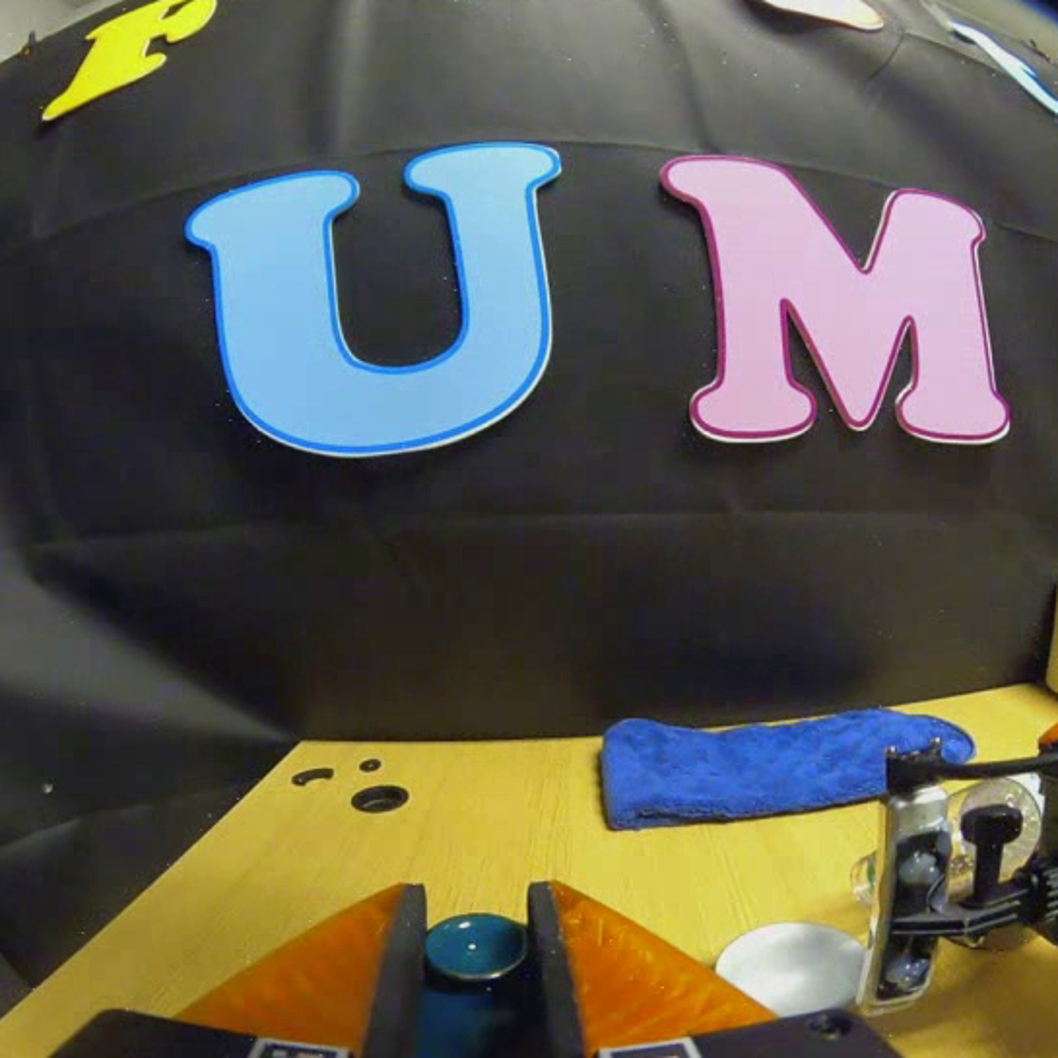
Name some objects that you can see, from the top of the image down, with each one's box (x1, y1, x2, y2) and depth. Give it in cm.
1. blue letter U: [186, 142, 561, 456]; 46.6 cm
2. pink letter M: [662, 155, 1009, 443]; 40.4 cm
3. blue towel: [600, 709, 975, 829]; 53.2 cm

